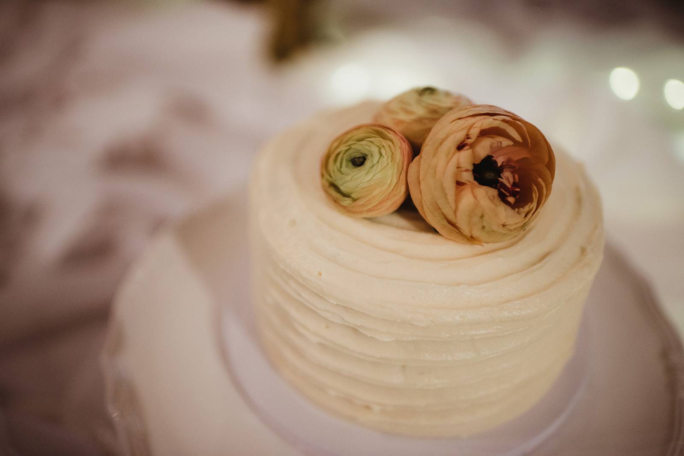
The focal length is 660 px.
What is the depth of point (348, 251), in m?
0.292
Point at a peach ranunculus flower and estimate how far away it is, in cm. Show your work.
Position in the image: (482, 174)
Edges: (418, 208), (548, 141)
Size in the image = sqrt((548 - 418)**2 + (208 - 141)**2) = 146 px
True size ~ 6.0 cm
Depth = focal length * true size / size in the image = 660 * 6.0 / 146 = 27.1 cm
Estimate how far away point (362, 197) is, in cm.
28.5
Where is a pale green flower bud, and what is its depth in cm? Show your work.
Position in the image: (367, 170)
Edges: (347, 213), (388, 127)
Size in the image = sqrt((388 - 347)**2 + (213 - 127)**2) = 95 px
True size ~ 4.2 cm
Depth = focal length * true size / size in the image = 660 * 4.2 / 95 = 29.2 cm
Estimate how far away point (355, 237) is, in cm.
29.7
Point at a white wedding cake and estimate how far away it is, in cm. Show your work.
Position in the image: (414, 296)
Edges: (252, 255), (575, 337)
Size in the image = sqrt((575 - 252)**2 + (337 - 255)**2) = 333 px
True size ~ 15.1 cm
Depth = focal length * true size / size in the image = 660 * 15.1 / 333 = 29.9 cm
